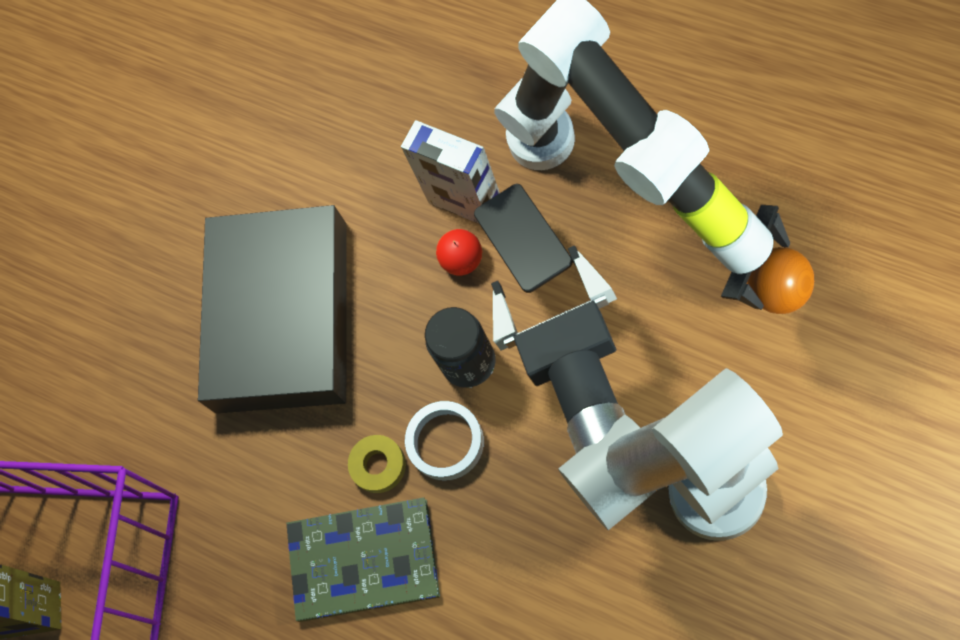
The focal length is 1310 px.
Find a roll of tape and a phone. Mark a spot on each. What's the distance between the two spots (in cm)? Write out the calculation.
Roll of tape: pixel (363, 456), depth ~ 167.0 cm
Phone: pixel (523, 238), depth ~ 162.9 cm
Gap in the image plane ~ 34.1 cm
Depth gap = 167.0 - 162.9 = 4.1 cm
Distance = sqrt(gap in the image plane**2 + depth gap**2) = sqrt(34.1**2 + 4.1**2) = 34.3 cm
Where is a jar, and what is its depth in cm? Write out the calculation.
Pixel: (459, 347)
Opposite edges: (436, 363), (484, 331)
Apparent size = sqrt((484 - 436)**2 + (363 - 331)**2) = 58 px
True size ~ 6.9 cm
Distance = focal length * true size / apparent size = 1310 * 6.9 / 58 = 155.8 cm
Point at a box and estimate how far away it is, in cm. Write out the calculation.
Pixel: (274, 310)
Opposite edges: (272, 211), (272, 408)
Apparent size = 408 - 211 = 197 px
True size ~ 26.4 cm
Distance = focal length * true size / apparent size = 1310 * 26.4 / 197 = 175.6 cm
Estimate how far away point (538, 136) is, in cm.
168.2
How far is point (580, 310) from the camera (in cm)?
154.2
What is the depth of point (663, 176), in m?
1.368
